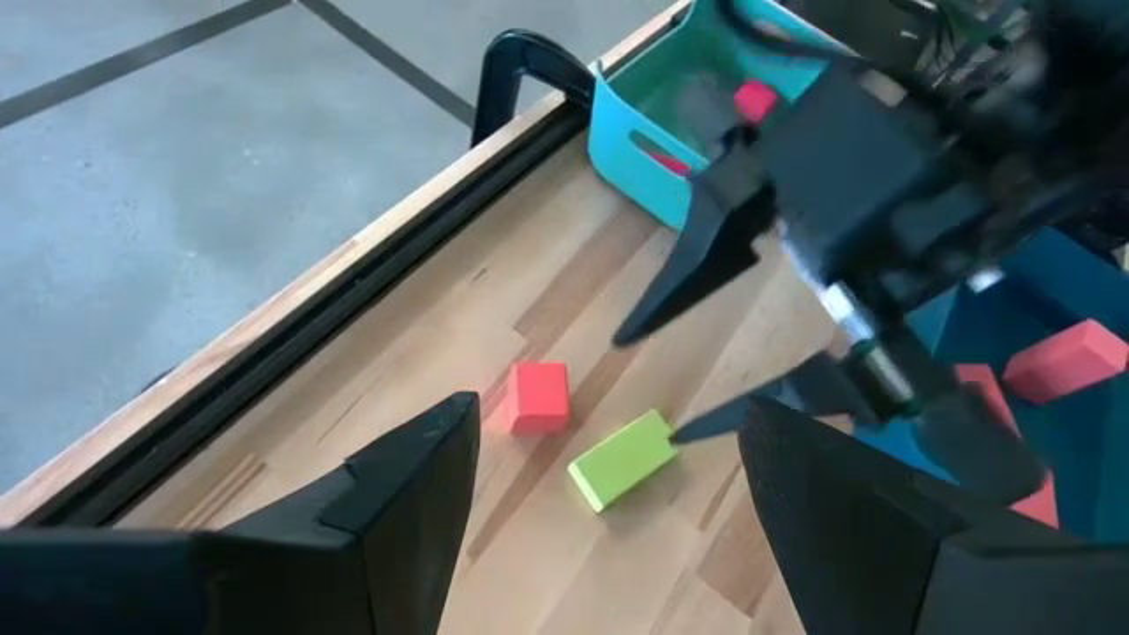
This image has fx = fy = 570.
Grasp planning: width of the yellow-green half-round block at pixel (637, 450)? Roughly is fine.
3 cm
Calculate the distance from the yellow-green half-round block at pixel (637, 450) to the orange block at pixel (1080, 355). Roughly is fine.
31 cm
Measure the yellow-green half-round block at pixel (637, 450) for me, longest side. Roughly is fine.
6 cm
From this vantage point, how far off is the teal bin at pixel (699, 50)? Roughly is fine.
49 cm
